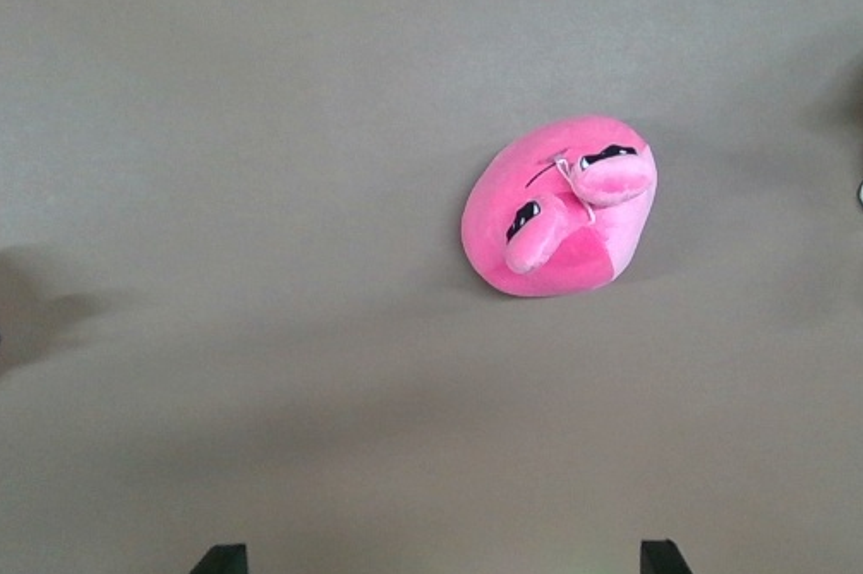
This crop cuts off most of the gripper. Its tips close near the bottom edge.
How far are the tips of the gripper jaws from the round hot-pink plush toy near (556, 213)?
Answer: 35.5 cm
